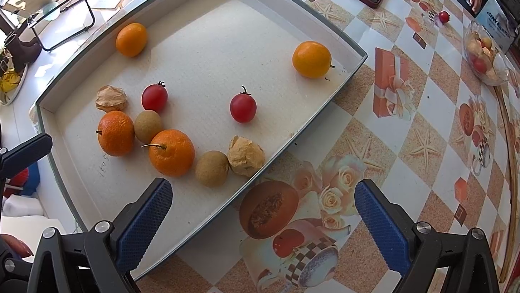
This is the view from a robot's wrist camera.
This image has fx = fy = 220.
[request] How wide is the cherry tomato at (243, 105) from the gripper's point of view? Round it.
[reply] 1 inch
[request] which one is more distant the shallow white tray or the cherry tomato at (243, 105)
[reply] The shallow white tray
